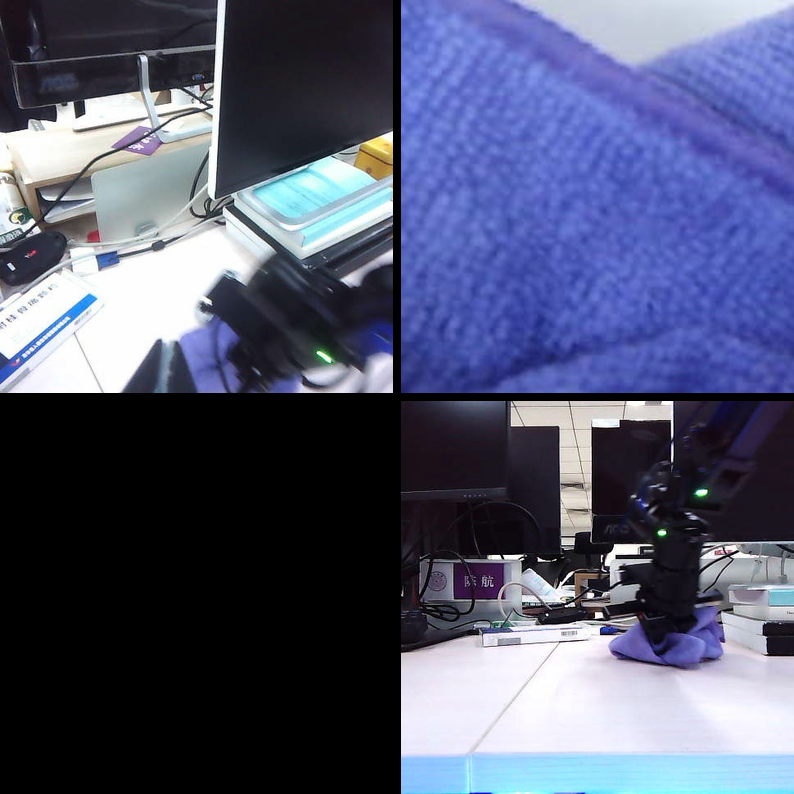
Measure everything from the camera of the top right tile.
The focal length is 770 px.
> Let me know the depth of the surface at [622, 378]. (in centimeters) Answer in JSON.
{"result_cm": 9.6}
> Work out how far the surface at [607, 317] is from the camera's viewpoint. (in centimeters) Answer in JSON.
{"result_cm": 10.4}
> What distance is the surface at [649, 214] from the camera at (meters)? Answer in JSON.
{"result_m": 0.107}
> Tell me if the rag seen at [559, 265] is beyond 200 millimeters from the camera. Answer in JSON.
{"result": false}
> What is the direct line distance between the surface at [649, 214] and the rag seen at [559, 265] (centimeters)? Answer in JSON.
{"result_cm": 1.4}
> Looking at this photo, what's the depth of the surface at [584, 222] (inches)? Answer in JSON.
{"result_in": 4.2}
